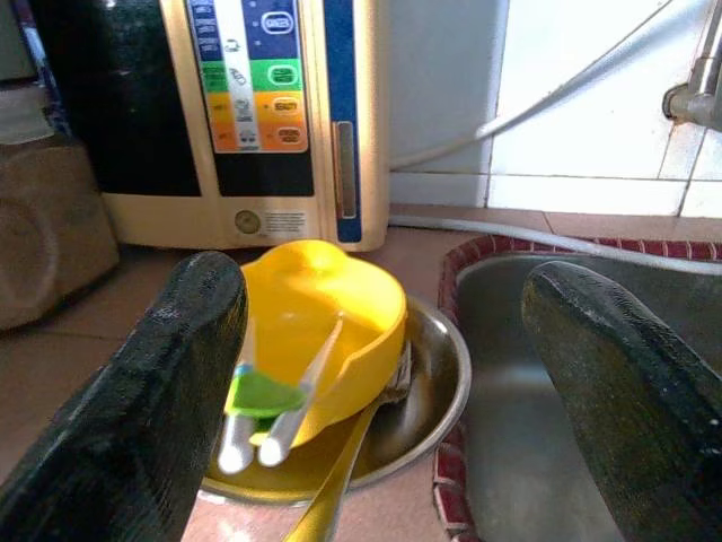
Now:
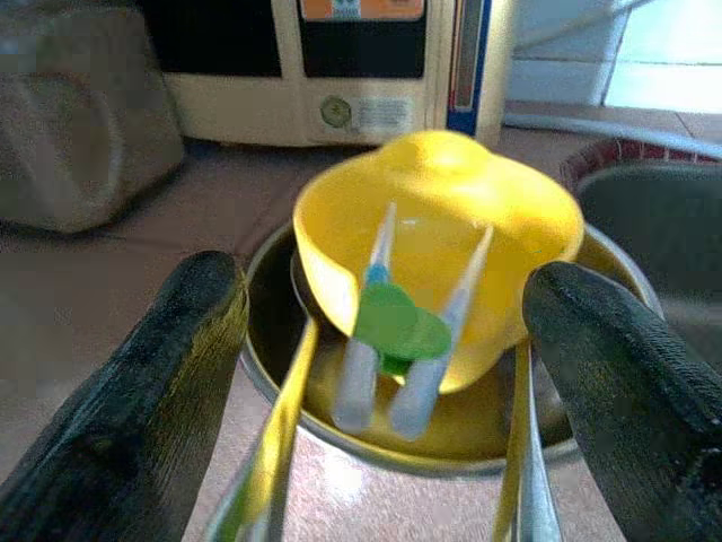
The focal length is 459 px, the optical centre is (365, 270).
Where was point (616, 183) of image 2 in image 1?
[494, 271]
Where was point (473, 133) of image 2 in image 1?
[359, 236]
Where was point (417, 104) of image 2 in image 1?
[312, 215]
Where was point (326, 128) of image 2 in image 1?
[240, 234]
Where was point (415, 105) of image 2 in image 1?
[311, 216]
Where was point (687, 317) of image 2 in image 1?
hidden
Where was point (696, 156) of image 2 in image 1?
[554, 247]
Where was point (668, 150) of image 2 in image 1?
[533, 243]
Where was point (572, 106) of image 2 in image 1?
[461, 208]
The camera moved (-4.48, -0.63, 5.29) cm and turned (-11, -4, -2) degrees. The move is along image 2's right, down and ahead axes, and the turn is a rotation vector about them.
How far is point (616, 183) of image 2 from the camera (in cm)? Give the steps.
Match in image 1: (494, 271)
Lens distortion: small
With the camera's turn undone = (494, 271) rotated by (11, 4, 2) degrees = (533, 186)
Disparity in x = 533 − 616 = -83 px
Pixels from centre = 533 − 365 = 168 px
Depth = (focal length × move right − pixels from centre × move ahead) ÷ disparity = (459 × (-4.48) − 168 × 5.29) ÷ (-83) = (-2056.32 − 888.72) ÷ (-83) = -2945.04 ÷ (-83) = 35.5 cm
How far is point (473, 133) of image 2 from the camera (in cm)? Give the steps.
Match in image 1: (359, 236)
Lens distortion: small
With the camera's turn undone = (359, 236) rotated by (11, 4, 2) degrees = (394, 145)
Disparity in x = 394 − 473 = -79 px
Pixels from centre = 394 − 365 = 29 px
Depth = (focal length × move right − pixels from centre × move ahead) ÷ disparity = (459 × (-4.48) − 29 × 5.29) ÷ (-79) = (-2056.32 − 153.41) ÷ (-79) = -2209.73 ÷ (-79) = 28.0 cm
